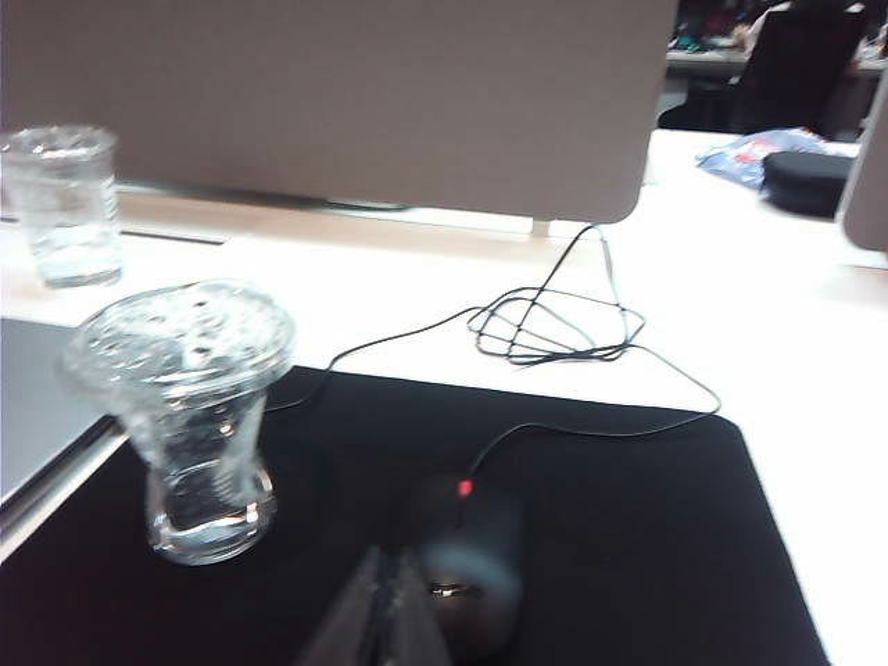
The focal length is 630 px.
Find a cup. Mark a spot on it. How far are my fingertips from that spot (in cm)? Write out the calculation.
Where the fingertips would meet: at (392, 576), depth ~ 9.6 cm
Cup: at (57, 172), depth ~ 49.3 cm
Ahead = object depth - fingertip depth = 49.3 - 9.6 = 39.7 cm
Right of the fingertips ~ -29.8 cm
Down from the fingertips ~ -16.0 cm
Total distance = sqrt(ahead**2 + right**2 + down**2) = sqrt(39.7**2 + (-29.8)**2 + (-16.0)**2) = 52.2 cm
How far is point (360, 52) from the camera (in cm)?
65.1
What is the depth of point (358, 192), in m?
0.732
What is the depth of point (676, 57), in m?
3.336
